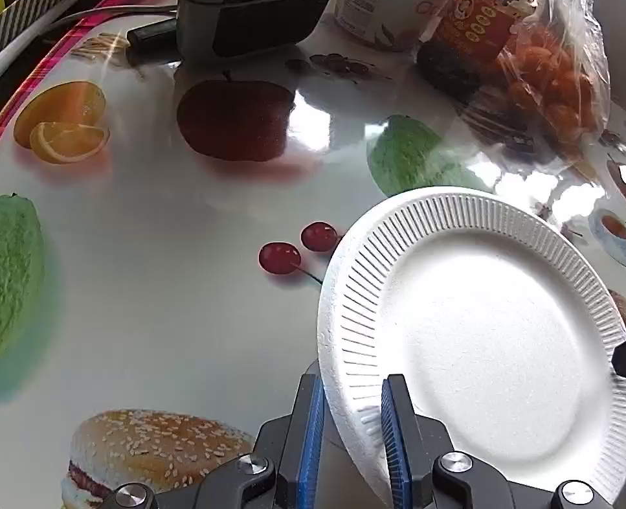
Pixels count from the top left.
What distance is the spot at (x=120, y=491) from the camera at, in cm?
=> Approximately 6.4 cm
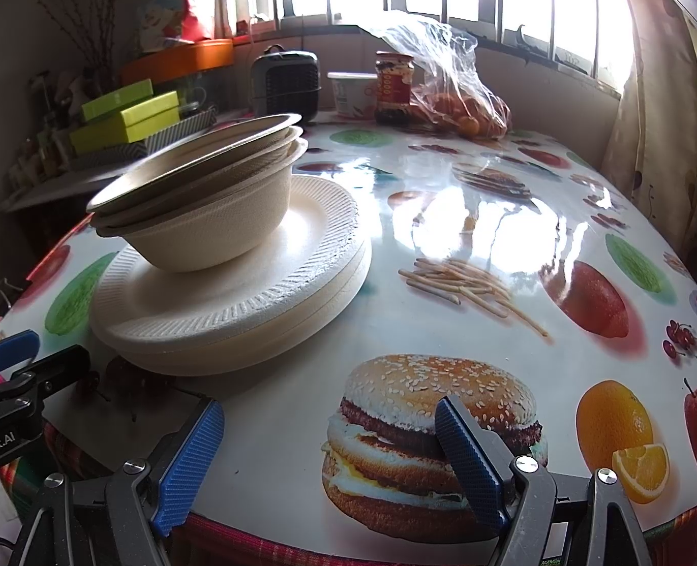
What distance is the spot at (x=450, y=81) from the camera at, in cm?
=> Approximately 46.3 cm
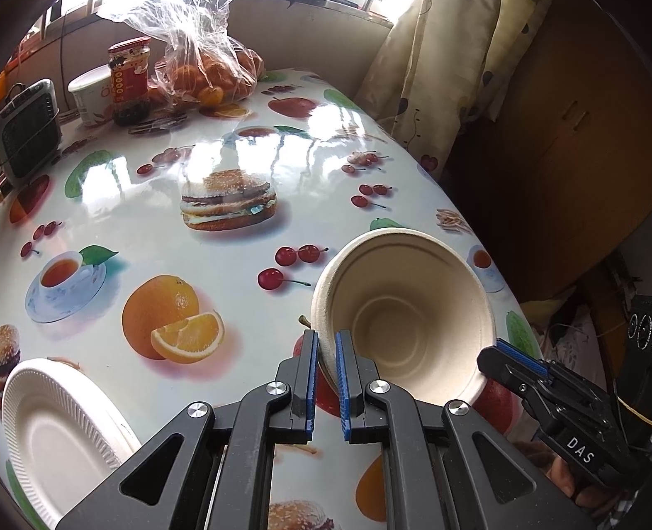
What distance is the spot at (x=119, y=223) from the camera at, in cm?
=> Approximately 17.9 cm
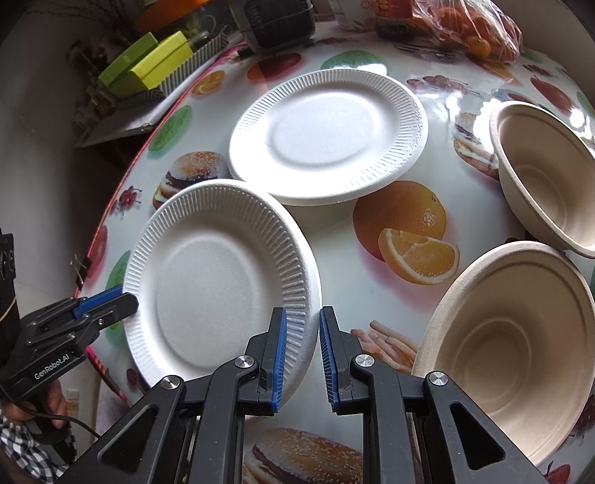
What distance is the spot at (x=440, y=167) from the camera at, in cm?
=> Approximately 15.8 cm
